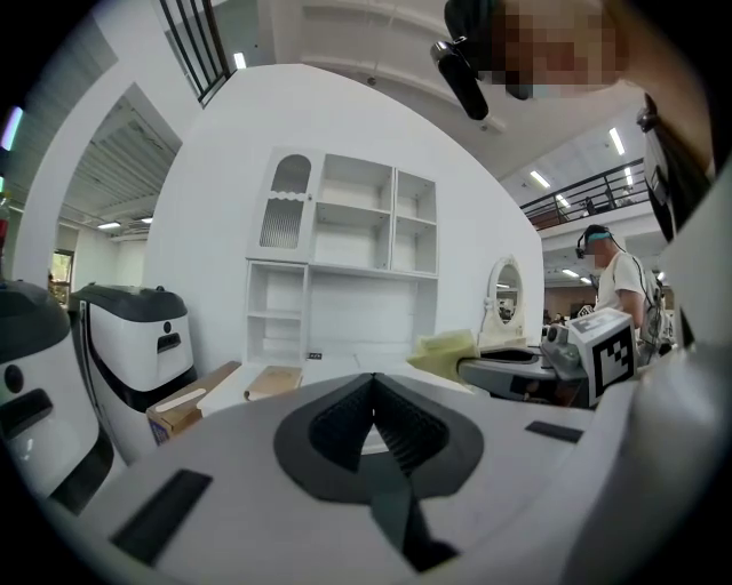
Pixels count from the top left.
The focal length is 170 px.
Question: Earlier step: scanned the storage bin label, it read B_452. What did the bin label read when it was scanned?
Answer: B_452

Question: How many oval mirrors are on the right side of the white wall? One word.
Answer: One

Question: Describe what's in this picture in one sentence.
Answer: A fisheye view over a grey gripper with dark ribbed fingers shows a white shelving unit against a white wall, rounded white and black machines on the left, and people wearing head-mounted gear on the right.

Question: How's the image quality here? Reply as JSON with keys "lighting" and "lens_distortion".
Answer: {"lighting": "bright indoor", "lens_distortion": "strong fisheye with dark corners"}

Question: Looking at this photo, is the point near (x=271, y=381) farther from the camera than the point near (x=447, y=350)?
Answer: Yes.

